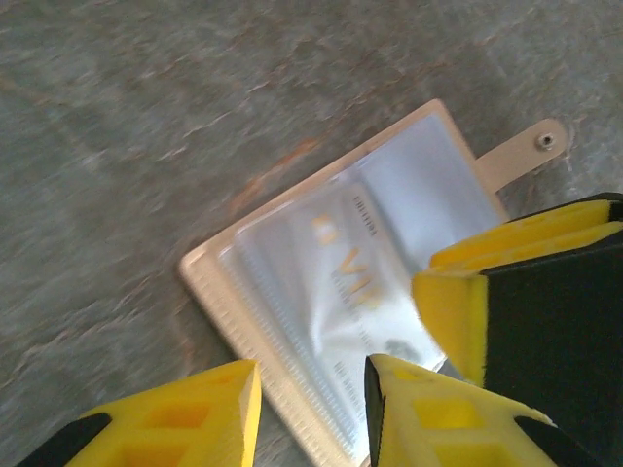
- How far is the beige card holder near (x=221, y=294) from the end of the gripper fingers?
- approx. 2.1 in
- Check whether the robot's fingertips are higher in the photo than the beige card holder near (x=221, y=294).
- no
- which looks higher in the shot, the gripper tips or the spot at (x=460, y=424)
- the gripper tips
